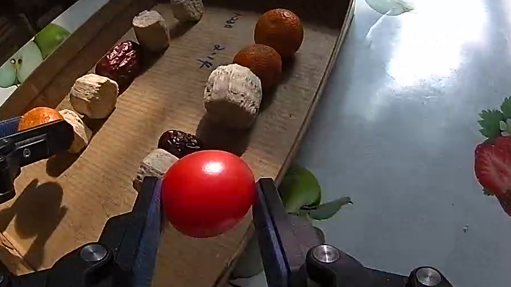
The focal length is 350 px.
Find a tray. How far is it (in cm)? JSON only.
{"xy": [67, 196], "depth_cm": 20.9}
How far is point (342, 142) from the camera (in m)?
0.194
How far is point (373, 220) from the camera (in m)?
0.157
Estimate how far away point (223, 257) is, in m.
0.163
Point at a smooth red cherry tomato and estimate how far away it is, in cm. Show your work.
Position in the image: (208, 189)
Edge pixels: (200, 151), (217, 235)
Apparent span = √((217 - 200)² + (235 - 151)²) = 86 px
Actual span ≈ 2.9 cm
Depth = focal length × actual span / apparent span = 350 × 2.9 / 86 = 11.8 cm
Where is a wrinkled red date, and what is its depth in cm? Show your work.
Position in the image: (120, 64)
Edge pixels: (109, 51), (136, 75)
Apparent span = √((136 - 109)² + (75 - 51)²) = 36 px
Actual span ≈ 2.8 cm
Depth = focal length × actual span / apparent span = 350 × 2.8 / 36 = 27.2 cm
